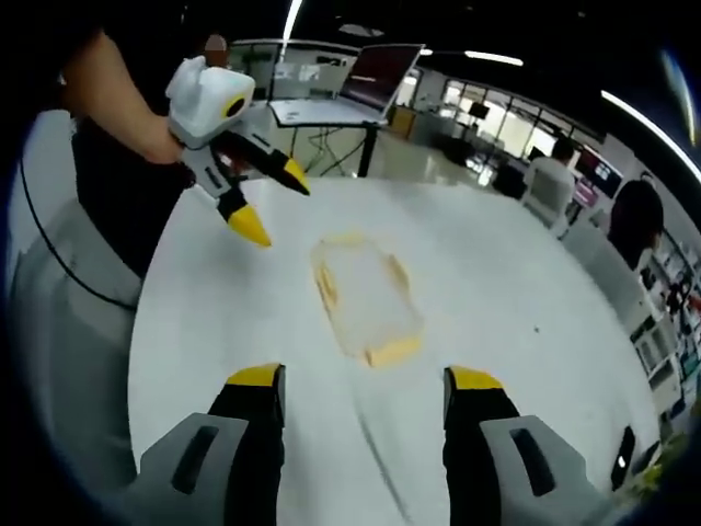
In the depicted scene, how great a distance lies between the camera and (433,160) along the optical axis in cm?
368.1

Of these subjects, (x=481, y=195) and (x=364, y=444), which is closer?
(x=364, y=444)

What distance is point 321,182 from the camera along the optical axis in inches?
19.53

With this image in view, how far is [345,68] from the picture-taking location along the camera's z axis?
12.951 feet

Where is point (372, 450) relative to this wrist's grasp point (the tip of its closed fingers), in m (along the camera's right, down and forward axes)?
(0.000, 0.109, 0.033)

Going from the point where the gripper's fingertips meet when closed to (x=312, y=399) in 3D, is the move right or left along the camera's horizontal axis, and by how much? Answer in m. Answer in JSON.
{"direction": "left", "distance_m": 0.055}

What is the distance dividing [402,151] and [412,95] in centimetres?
215.2

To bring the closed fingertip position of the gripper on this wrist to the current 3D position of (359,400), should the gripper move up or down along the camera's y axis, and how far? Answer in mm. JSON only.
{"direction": "down", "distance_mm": 71}

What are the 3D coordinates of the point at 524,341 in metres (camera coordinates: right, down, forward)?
(0.254, 0.114, 0.282)

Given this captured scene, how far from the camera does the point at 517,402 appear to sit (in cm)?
20.8

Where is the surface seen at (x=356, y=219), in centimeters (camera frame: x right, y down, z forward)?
(-0.6, -8.5, 41.0)

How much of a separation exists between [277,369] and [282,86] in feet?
19.499

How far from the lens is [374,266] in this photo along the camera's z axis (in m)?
0.331

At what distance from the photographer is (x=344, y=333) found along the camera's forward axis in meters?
0.246

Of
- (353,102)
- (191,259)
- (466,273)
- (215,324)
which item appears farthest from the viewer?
(353,102)

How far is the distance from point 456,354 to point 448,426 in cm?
19.9

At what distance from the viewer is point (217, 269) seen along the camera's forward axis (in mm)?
268

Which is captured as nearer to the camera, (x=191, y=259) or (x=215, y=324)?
(x=215, y=324)

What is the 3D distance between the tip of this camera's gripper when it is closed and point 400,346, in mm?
128

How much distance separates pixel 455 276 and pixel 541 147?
5673 millimetres

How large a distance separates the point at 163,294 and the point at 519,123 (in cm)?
616.7

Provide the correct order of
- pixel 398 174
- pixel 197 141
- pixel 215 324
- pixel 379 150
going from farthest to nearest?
1. pixel 379 150
2. pixel 398 174
3. pixel 215 324
4. pixel 197 141

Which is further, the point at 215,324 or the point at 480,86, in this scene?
the point at 480,86

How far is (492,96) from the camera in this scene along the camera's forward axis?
372.1 centimetres

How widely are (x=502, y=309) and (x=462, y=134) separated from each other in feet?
16.657

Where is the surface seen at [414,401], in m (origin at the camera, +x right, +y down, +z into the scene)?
(0.055, 0.136, 0.203)

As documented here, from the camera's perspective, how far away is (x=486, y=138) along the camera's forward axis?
4057 millimetres
